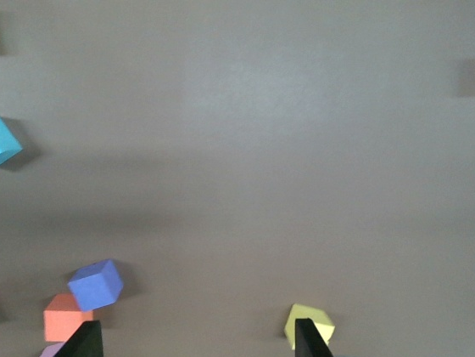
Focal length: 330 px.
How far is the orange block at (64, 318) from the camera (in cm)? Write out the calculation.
True span ≈ 7.9 cm
Edges: (47, 340), (76, 304)
Span in the image = sqrt((76 - 47)^2 + (340 - 304)^2) = 46 px
Distance from the camera = focal length * true span / span in the image = 330 * 7.9 / 46 = 56.7 cm
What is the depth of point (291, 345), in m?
0.66
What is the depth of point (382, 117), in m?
0.56
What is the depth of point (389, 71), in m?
0.54
